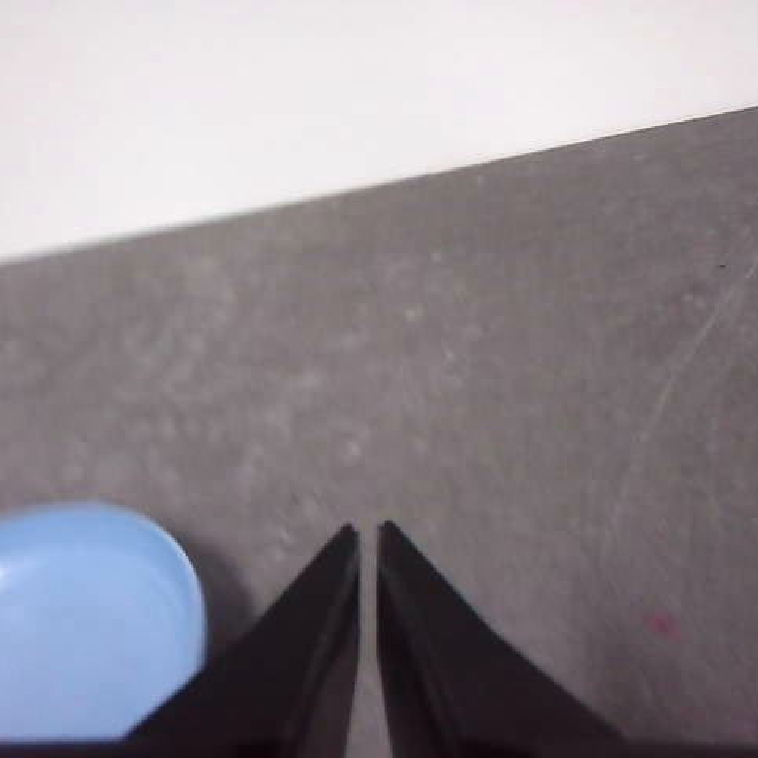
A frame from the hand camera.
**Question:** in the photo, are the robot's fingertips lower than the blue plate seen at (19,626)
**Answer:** No.

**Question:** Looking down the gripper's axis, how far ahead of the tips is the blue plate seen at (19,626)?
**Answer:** Roughly 144 millimeters.

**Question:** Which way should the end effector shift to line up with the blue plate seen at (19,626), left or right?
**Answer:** Left.

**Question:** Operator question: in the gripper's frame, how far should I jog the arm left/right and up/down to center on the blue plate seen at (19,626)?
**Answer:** Left: 149 millimeters, then down: 139 millimeters.

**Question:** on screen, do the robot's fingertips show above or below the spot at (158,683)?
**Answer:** Above.

